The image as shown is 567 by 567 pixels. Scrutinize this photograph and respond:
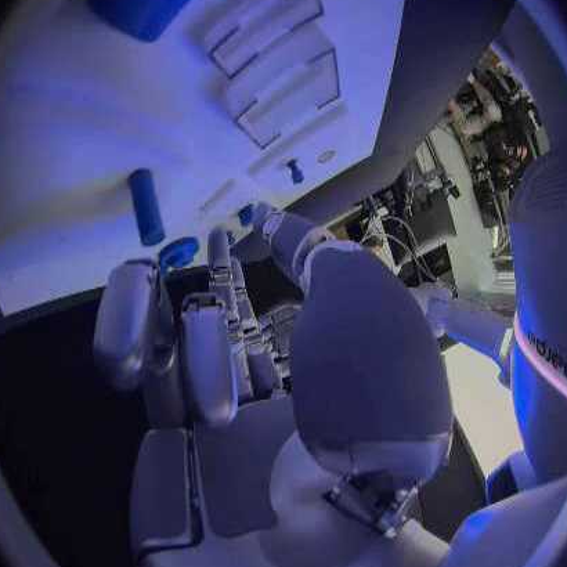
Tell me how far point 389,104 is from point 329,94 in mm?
121

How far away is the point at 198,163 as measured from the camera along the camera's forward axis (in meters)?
0.129

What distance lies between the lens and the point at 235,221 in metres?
0.272

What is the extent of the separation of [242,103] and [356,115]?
0.446ft

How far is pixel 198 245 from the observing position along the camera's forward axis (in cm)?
26.7

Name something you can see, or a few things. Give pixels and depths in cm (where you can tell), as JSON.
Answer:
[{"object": "blue cylinder", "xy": [144, 206], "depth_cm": 8.9}, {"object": "board", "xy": [60, 138]}]

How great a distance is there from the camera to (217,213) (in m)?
0.221

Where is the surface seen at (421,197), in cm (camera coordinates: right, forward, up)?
(116.8, 126.5, 59.9)

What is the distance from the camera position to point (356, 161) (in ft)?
0.894

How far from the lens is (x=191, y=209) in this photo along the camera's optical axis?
7.15 inches

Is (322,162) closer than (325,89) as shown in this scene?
No

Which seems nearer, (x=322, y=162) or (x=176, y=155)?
(x=176, y=155)

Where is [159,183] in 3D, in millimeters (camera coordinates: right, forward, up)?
(-98, 121, 64)

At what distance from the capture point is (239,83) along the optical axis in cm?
7.4

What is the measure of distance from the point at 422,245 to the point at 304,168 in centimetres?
154.8

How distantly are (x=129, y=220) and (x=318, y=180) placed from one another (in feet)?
0.864

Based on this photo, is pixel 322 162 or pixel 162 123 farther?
pixel 322 162

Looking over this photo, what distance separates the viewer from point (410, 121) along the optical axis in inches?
8.00
